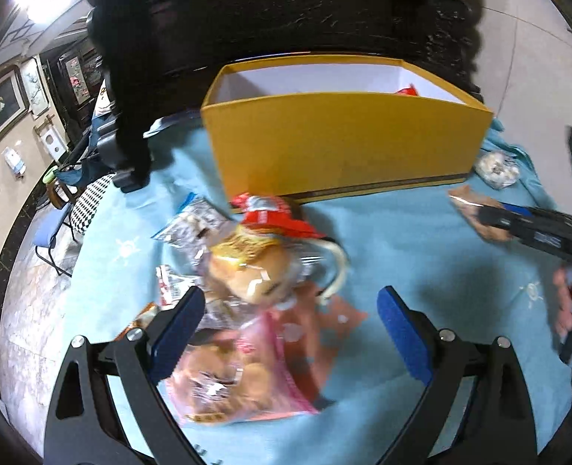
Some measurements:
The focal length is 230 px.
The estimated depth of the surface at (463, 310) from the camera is 15.4 cm.
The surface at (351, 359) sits 14.7 cm from the camera.
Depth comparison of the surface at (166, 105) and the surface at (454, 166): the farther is the surface at (166, 105).
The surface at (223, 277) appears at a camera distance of 15.7 cm.
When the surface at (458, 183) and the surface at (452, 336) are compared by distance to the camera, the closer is the surface at (452, 336).
